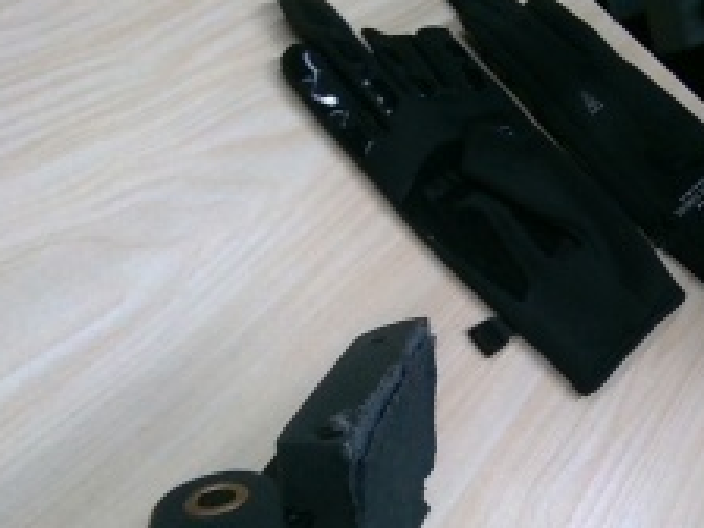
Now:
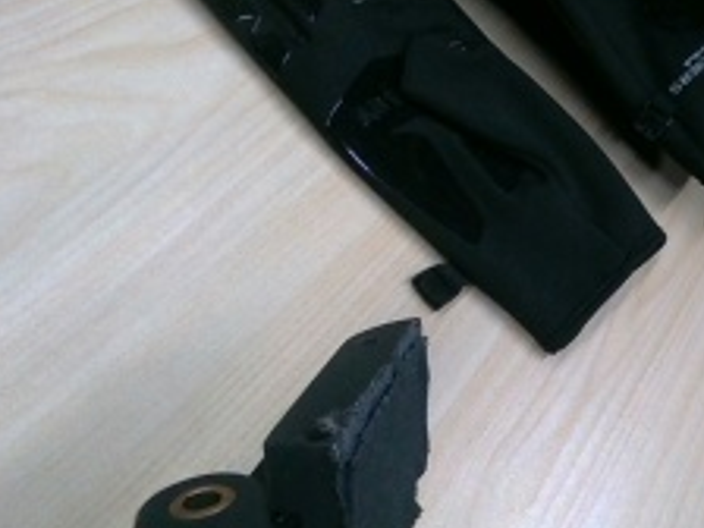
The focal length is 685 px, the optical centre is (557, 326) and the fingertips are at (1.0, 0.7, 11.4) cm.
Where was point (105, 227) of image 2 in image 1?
[229, 287]
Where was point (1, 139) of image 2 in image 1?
[154, 218]
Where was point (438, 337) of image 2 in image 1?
[489, 378]
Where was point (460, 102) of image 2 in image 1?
[509, 179]
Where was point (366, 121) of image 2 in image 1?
[432, 196]
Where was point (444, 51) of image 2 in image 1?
[496, 135]
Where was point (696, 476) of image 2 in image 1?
out of view
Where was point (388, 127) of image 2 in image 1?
[450, 202]
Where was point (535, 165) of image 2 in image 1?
[572, 232]
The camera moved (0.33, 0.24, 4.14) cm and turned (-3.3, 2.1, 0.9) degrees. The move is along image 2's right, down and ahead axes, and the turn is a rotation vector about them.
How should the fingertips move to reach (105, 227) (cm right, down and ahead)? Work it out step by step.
Match in image 1: (229, 287)
Lens distortion: small
Without the rotation = (229, 287) rotated by (3.3, -2.1, -0.9) degrees = (195, 252)
Parallax in x = 195 - 105 = 90 px
Pixels from centre = 195 - 557 = -362 px
Depth = (focal length × move right - pixels from centre × move ahead) / parallax = (685 × 0.33 - (-362) × 4.14) / 90 = (226.05 - (-1498.68)) / 90 = 1724.73 / 90 = 19.2 cm
Right of the camera = (x - centre x) × depth / focal length = (105 - 557) × 19.2 / 685 = -12.7 cm
Down from the camera = (y - centre y) × depth / focal length = (227 - 326) × 19.2 / 685 = -2.8 cm
From the fingertips = (right, down, depth) - fingertips = (-12.7, -2.8, 19.2) - (1.0, 0.7, 11.4) = (-13.7, -3.5, 7.8) cm
Is that point where the fingertips would close? no
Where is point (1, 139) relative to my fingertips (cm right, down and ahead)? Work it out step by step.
Match in image 1: (154, 218)
Lens distortion: small
Without the rotation = (154, 218) rotated by (3.3, -2.1, -0.9) degrees = (113, 181)
Parallax in x = 113 - 1 = 112 px
Pixels from centre = 113 - 557 = -444 px
Depth = (focal length × move right - pixels from centre × move ahead) / parallax = (685 × 0.33 - (-444) × 4.14) / 112 = (226.05 - (-1838.16)) / 112 = 2064.21 / 112 = 18.4 cm
Right of the camera ≈ -15.1 cm
Down from the camera ≈ -5.1 cm
From the fingertips = (right, down, depth) - fingertips = (-15.1, -5.1, 18.4) - (1.0, 0.7, 11.4) = (-16.1, -5.8, 7.0) cm
Is that point where the fingertips would close? no
